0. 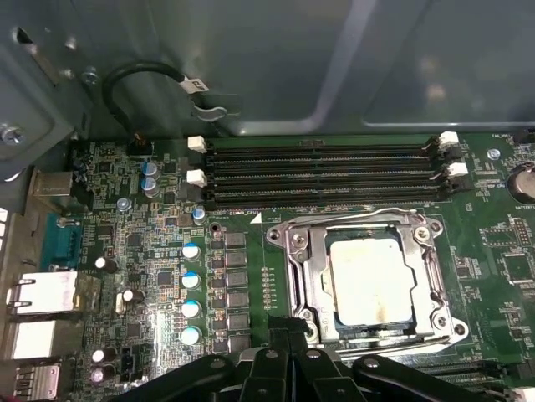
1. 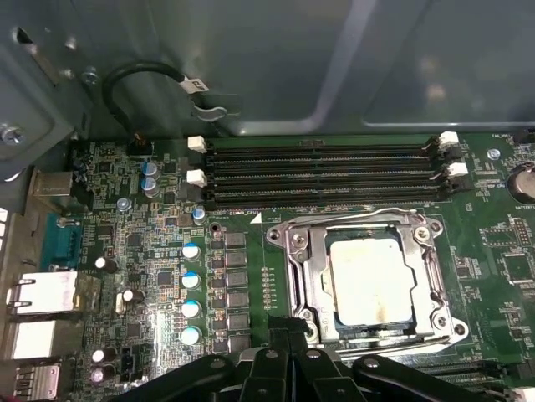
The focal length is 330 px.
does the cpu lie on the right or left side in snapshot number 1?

right

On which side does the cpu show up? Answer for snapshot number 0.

right

